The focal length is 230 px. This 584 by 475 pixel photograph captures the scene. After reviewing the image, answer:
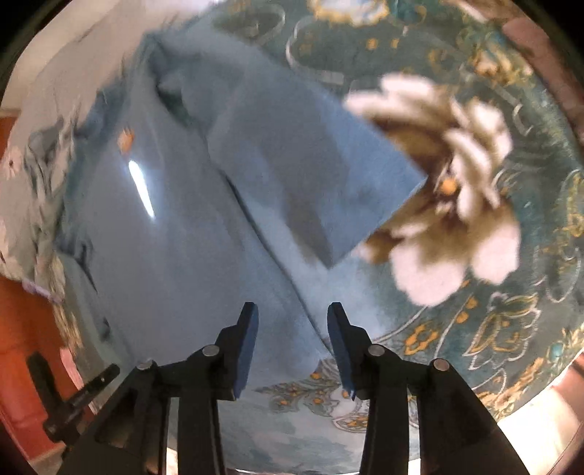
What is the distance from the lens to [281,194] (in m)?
0.149

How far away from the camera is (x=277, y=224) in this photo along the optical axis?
154 millimetres

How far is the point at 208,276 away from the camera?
0.586ft

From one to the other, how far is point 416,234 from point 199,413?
0.140 metres

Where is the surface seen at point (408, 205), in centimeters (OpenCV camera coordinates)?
(7.2, -2.8, 12.3)

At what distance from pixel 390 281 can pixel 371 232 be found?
34mm

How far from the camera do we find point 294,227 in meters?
0.149

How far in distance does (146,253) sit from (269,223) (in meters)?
0.152

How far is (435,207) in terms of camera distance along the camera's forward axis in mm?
117

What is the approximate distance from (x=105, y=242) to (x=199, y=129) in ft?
0.724

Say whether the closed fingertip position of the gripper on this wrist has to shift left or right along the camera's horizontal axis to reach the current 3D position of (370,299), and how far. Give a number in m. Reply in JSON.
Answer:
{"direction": "right", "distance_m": 0.050}

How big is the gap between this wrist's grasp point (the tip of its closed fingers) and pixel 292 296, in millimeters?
26

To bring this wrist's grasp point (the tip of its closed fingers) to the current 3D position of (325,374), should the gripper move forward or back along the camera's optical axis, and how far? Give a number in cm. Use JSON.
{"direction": "forward", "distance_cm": 2.5}

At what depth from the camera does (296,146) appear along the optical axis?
0.455ft

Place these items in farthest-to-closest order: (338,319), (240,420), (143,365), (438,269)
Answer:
1. (240,420)
2. (438,269)
3. (338,319)
4. (143,365)

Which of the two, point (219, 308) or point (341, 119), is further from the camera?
point (219, 308)

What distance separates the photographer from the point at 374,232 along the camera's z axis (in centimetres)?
13.3

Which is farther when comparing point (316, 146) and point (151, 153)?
point (151, 153)

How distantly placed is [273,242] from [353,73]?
141mm

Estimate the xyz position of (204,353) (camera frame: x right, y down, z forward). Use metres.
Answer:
(-0.033, 0.039, 0.075)

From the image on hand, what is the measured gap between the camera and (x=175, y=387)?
0.210ft

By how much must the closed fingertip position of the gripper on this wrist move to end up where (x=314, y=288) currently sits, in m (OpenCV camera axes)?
(0.014, -0.012, 0.020)

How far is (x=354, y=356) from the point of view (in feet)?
0.253

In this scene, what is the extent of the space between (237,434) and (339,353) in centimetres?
23.0

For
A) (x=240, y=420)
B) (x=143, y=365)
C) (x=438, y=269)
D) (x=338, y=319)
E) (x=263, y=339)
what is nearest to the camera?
(x=143, y=365)

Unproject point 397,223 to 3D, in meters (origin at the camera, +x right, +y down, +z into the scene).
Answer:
(0.065, -0.017, 0.127)

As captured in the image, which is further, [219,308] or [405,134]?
[219,308]
